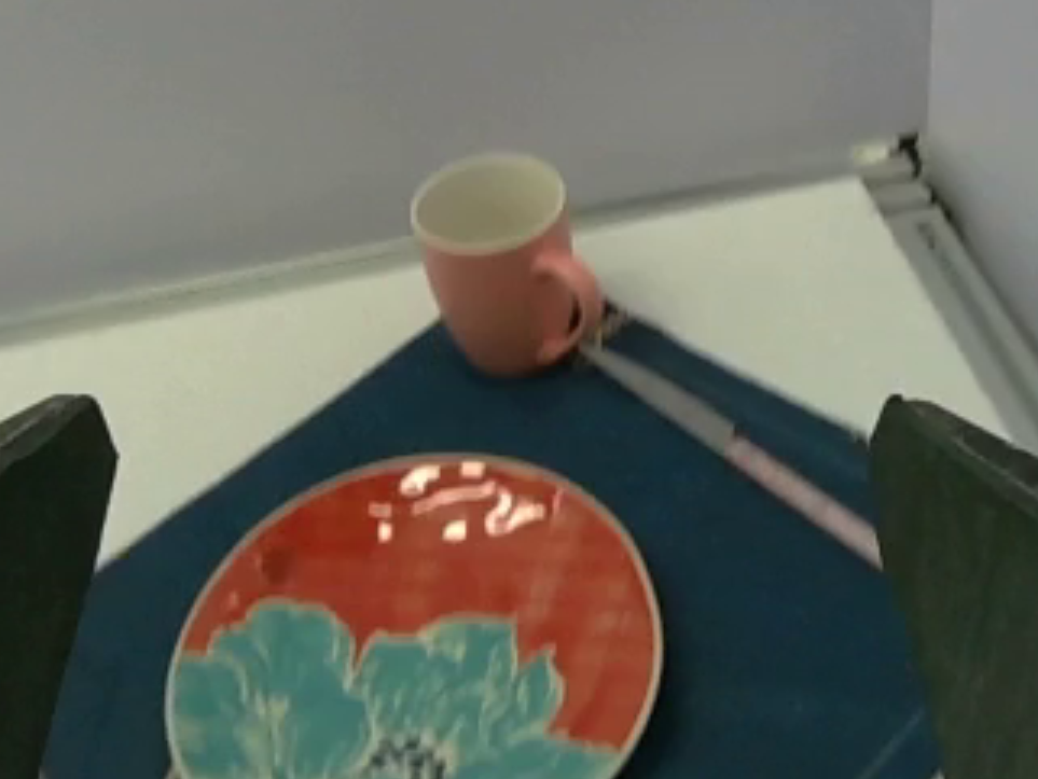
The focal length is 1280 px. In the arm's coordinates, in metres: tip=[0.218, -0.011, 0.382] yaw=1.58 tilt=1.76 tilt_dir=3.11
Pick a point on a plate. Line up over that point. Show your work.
Plate: at (415, 677)
Spot straight below the gripper: below the image
Offset right in the image: about -0.098 m
Offset up in the image: about 0.219 m
Image right, in the arm's axes = (cos(yaw), sin(yaw)) = (cos(1.58), sin(1.58)) = (-0.009, 1.000)
Image up, in the arm's axes = (-sin(yaw), cos(yaw)) = (-1.000, -0.009)
Move = offset right * image right + offset up * image up = -0.098 * (-0.009, 1.000) + 0.219 * (-1.000, -0.009) = (-0.218, -0.100) m
Target = tip + move = (0.218, -0.011) + (-0.218, -0.100) = (0.000, -0.111) m
Distance to move = sqrt((-0.218)^2 + (-0.100)^2) = 0.240 m
Lined up before the move (within 0.02 m)? 0.240 >= 0.02, so no
